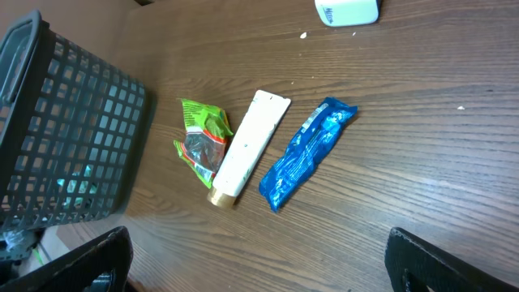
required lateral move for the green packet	Left
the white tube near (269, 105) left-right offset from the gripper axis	Right: 1.9 centimeters
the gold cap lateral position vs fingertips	Left: 6.3 centimeters
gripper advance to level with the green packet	37.4 centimeters
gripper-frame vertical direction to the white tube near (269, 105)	Down
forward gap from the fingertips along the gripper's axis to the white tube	37.2 centimeters
